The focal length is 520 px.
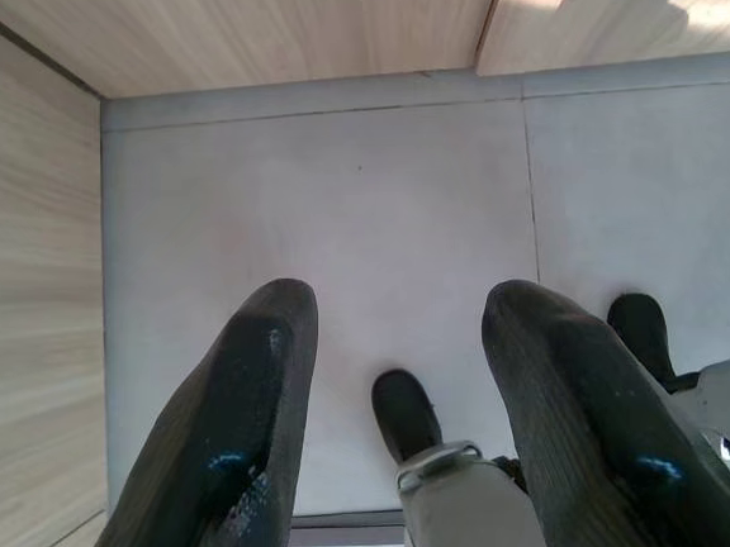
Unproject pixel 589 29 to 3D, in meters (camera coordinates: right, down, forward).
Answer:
(0.252, -0.273, 0.572)

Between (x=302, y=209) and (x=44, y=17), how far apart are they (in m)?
0.338

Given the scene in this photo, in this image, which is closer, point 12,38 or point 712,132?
point 12,38

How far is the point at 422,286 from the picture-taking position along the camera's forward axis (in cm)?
67.5

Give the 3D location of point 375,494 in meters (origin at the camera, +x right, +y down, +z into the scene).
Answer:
(0.014, 0.283, 0.667)

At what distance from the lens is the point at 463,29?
57.5 centimetres

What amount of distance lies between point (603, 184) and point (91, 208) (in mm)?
652

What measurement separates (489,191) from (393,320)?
0.211m

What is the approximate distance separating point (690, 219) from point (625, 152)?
11.9 centimetres

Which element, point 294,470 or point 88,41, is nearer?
point 294,470

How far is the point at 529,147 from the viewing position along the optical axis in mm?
677

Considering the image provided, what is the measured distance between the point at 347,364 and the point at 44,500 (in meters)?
0.357

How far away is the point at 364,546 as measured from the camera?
2.126 ft

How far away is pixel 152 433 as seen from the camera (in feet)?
0.211

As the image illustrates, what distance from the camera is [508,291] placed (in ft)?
0.324

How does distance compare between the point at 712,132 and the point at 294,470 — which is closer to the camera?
the point at 294,470

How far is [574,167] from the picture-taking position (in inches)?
26.56

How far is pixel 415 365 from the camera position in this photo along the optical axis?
0.672 metres

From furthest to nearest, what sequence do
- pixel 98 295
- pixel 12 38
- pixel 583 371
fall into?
pixel 98 295 → pixel 12 38 → pixel 583 371

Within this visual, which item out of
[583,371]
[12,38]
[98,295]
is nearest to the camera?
[583,371]

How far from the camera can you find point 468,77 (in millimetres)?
682

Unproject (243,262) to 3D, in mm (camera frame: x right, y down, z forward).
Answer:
(-160, -14, 689)

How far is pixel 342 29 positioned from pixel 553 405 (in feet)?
1.852
